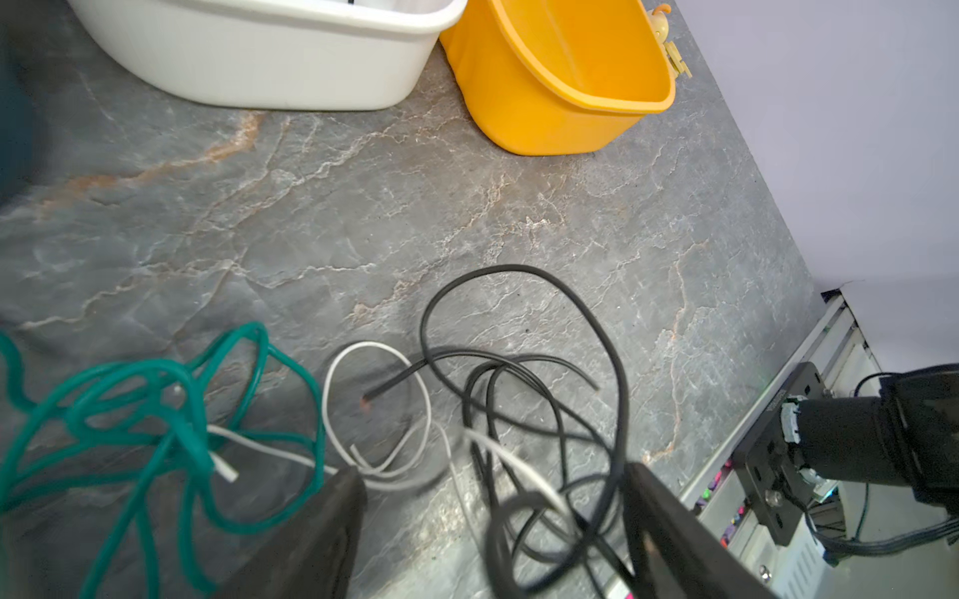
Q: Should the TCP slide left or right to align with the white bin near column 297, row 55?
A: Left
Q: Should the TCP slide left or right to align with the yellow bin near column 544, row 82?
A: Right
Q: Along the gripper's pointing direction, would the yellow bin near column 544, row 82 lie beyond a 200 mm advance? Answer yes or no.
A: No
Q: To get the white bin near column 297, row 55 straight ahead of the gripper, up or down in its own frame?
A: Up
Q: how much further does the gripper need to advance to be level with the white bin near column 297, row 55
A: 10.1 cm
